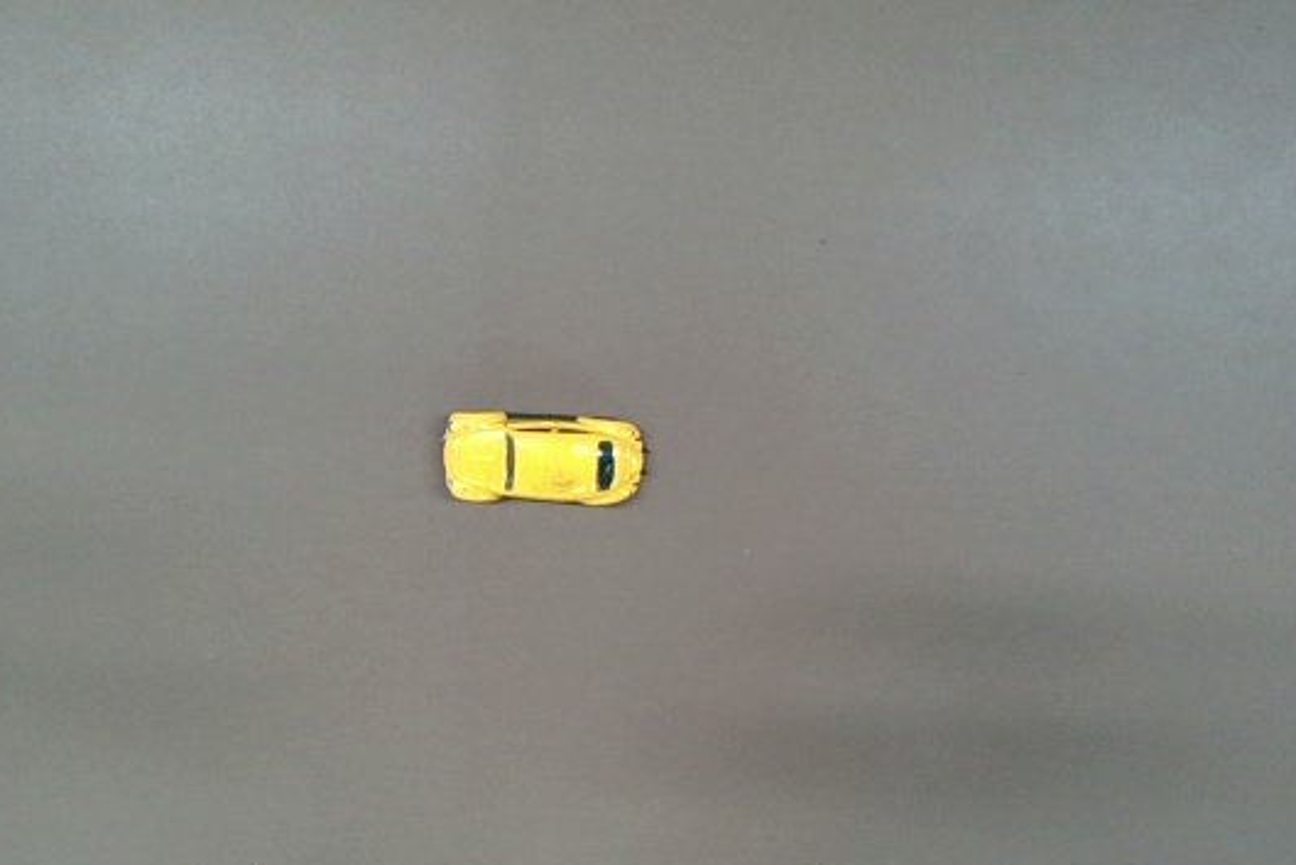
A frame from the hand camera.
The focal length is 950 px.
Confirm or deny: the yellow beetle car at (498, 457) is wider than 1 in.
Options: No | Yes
Yes
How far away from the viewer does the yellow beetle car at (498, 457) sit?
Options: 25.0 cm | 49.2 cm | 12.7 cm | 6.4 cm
49.2 cm
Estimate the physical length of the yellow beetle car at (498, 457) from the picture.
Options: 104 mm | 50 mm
104 mm
